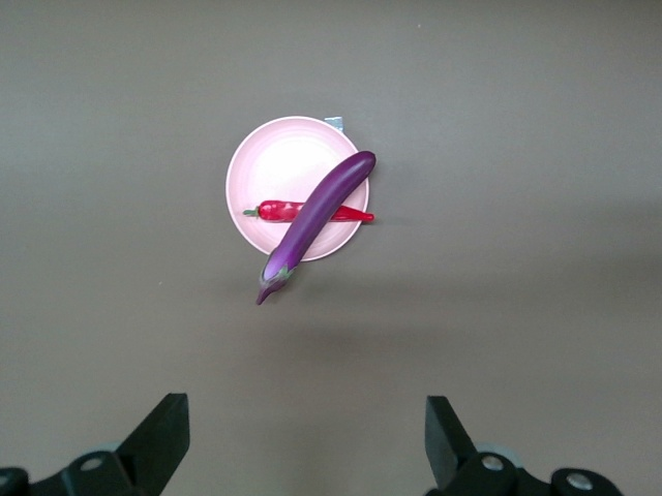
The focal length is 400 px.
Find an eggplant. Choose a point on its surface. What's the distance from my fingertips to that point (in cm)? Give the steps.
Where the fingertips would meet: pixel (309, 403), depth ≈ 16.4 cm
Eggplant: pixel (353, 171), depth ≈ 50.8 cm
Forward = object depth − fingertip depth = 50.8 − 16.4 = 34.4 cm
Right of the fingertips ≈ 3.4 cm
Down from the fingertips ≈ -16.5 cm
Straight-line distance = √(forward² + right² + down²) = √(34.4² + 3.4² + (-16.5)²) = 38.3 cm
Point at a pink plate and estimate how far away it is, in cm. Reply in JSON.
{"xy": [283, 159], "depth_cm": 56.0}
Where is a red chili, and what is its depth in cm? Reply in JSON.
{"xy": [274, 211], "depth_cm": 54.9}
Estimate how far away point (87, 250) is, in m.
0.61
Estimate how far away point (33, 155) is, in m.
0.60
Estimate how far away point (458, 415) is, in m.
0.60
